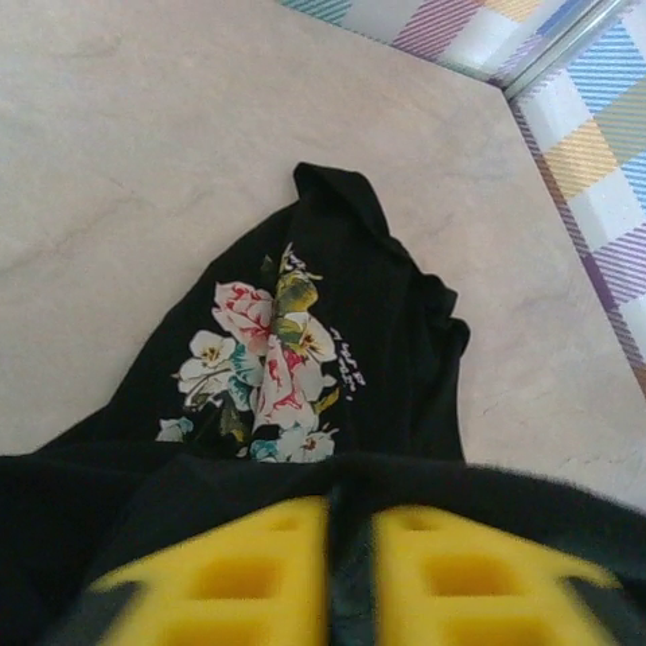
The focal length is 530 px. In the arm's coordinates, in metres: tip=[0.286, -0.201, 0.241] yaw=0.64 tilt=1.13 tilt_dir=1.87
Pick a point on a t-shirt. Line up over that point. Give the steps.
T-shirt: pixel (376, 304)
Where the gripper would land: (350, 524)
Offset right in the image ≈ 0.152 m
Offset up in the image ≈ 0.206 m
Image right, in the arm's axes = (cos(yaw), sin(yaw)) = (cos(0.64), sin(0.64)) = (0.802, 0.597)
Image up, in the arm's axes = (-sin(yaw), cos(yaw)) = (-0.597, 0.802)
Move = offset right × image right + offset up × image up = 0.152 × (0.802, 0.597) + 0.206 × (-0.597, 0.802) = (-0.001, 0.256) m
Goal = tip + move = (0.286, -0.201) + (-0.001, 0.256) = (0.285, 0.055) m
Length of the move = √((-0.001)² + 0.256²) = 0.256 m
Lined up before moving (within 0.02 m)? 0.256 ≥ 0.02, so no
